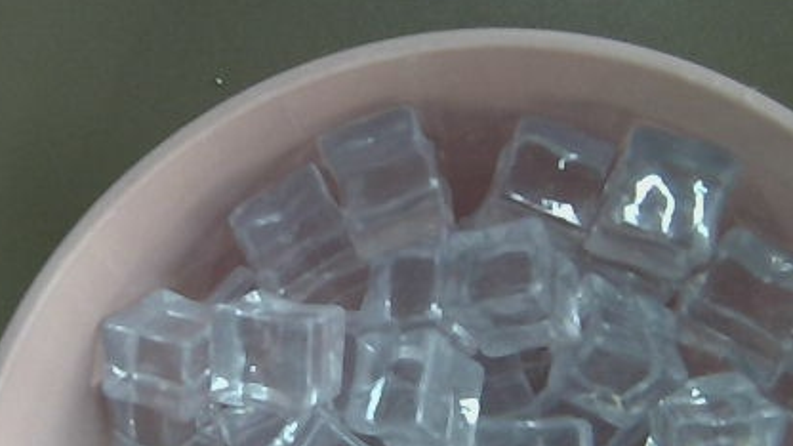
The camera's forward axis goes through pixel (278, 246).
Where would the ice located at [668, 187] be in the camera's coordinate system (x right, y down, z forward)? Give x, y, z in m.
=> [0.078, -0.012, 0.177]
